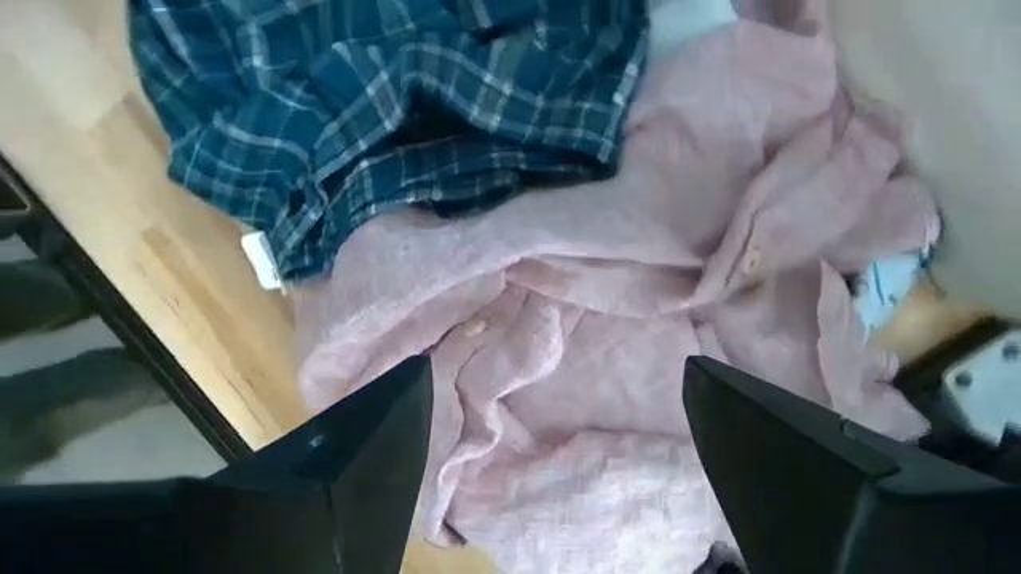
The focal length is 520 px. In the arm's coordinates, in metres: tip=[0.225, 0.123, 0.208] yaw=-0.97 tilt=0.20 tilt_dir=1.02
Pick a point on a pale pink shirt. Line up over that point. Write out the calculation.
Pale pink shirt: pixel (638, 303)
Spot straight below the gripper: (568, 276)
Gap right in the picture ≈ 0.034 m
Gap up in the picture ≈ -0.014 m
Picture right, in the arm's axes = (cos(yaw), sin(yaw)) = (cos(-0.97), sin(-0.97)) = (0.565, -0.825)
Picture up, in the arm's axes = (-sin(yaw), cos(yaw)) = (0.825, 0.565)
Move = gap right × picture right + gap up × picture up = 0.034 × (0.565, -0.825) + (-0.014) × (0.825, 0.565) = (0.008, -0.036) m
Target = tip + move = (0.225, 0.123) + (0.008, -0.036) = (0.233, 0.087) m
Distance to move = √(0.008² + (-0.036)²) = 0.037 m
Already lined up (within 0.02 m)? 0.037 ≥ 0.02, so no
